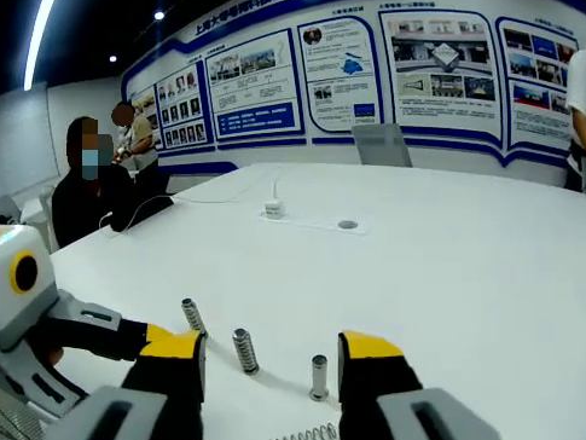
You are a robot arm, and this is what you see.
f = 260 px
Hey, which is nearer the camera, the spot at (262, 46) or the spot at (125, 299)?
spot at (125, 299)

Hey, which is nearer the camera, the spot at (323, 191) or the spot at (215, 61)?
spot at (323, 191)

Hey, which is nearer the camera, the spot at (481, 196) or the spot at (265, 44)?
spot at (481, 196)

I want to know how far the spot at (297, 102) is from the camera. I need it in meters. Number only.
2.24

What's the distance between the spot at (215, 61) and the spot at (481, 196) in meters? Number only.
2.93

